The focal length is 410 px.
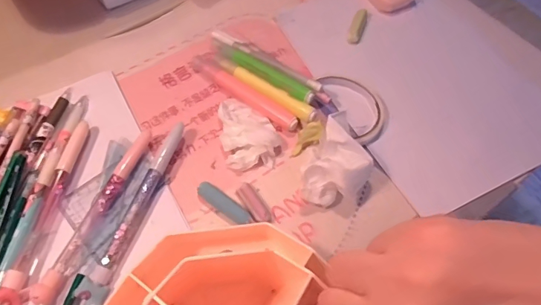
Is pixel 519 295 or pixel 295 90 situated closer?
pixel 519 295

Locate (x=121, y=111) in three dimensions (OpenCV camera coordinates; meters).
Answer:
(-0.154, -0.042, 0.417)

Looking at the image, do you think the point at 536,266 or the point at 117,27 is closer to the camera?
the point at 536,266

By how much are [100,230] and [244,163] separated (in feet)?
0.466

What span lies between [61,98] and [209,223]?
190 mm

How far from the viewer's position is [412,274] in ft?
0.485

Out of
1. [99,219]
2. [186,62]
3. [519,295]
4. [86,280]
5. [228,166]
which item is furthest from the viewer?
[186,62]

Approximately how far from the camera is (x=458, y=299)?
0.142 m

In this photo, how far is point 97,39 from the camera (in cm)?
46.9

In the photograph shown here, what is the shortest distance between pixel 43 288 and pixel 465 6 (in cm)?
54.7

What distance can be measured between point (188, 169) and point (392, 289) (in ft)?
0.894

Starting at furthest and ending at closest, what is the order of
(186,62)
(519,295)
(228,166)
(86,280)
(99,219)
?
(186,62)
(228,166)
(99,219)
(86,280)
(519,295)

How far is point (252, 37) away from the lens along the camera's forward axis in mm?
480

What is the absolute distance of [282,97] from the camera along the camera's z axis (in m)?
0.422

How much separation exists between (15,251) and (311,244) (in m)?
0.248

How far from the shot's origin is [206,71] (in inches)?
17.39

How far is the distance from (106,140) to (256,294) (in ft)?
0.682

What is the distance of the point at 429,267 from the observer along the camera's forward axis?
14.7 cm

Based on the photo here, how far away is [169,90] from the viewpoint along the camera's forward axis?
1.437ft

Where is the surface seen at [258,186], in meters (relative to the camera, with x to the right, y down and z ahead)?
(-0.012, 0.032, 0.390)

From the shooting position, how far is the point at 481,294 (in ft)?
0.472

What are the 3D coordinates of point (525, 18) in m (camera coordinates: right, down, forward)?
(0.627, -0.330, 1.073)
